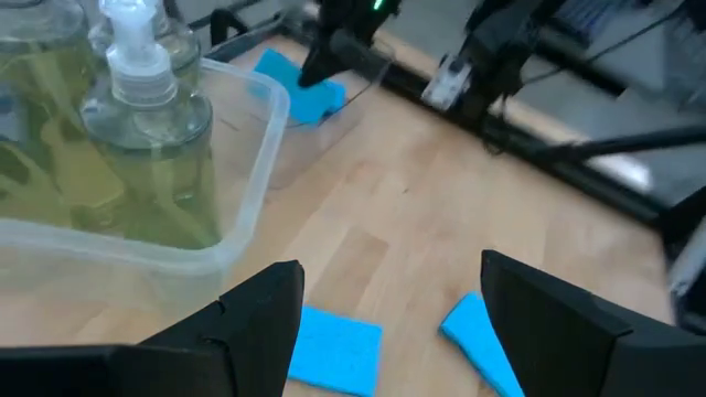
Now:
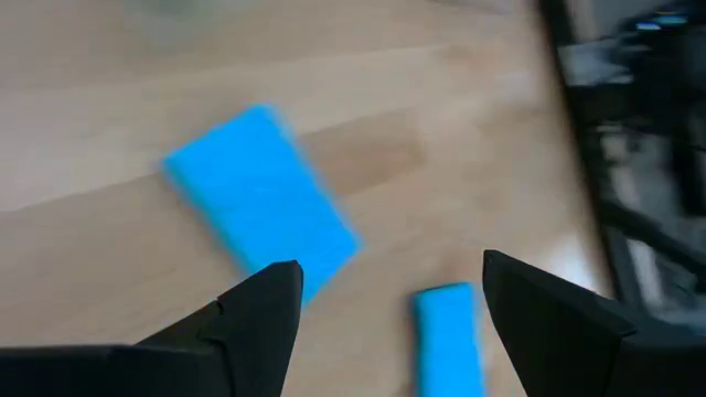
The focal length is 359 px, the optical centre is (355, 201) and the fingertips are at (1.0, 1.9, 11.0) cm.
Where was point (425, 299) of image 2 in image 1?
[448, 324]
